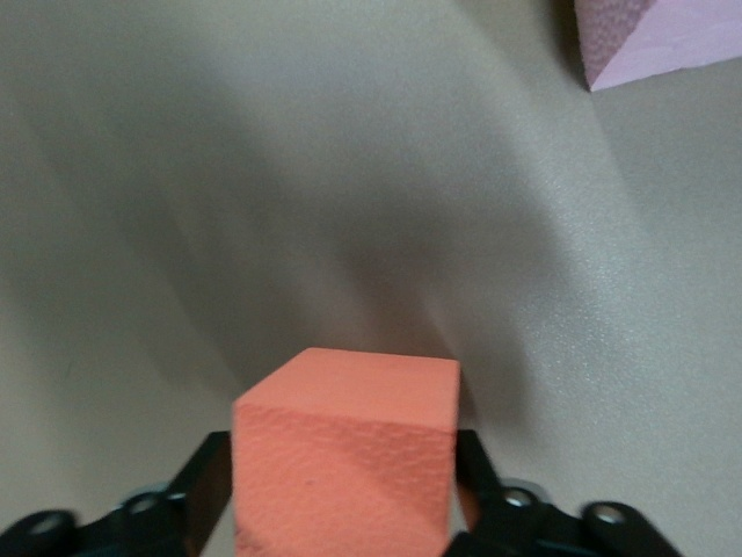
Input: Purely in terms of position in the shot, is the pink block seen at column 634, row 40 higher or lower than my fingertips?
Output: The pink block seen at column 634, row 40 is higher in the shot.
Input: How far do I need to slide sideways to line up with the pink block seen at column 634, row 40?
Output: Looks like 7.7 cm to the right.
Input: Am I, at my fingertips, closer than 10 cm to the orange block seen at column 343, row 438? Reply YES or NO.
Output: YES.
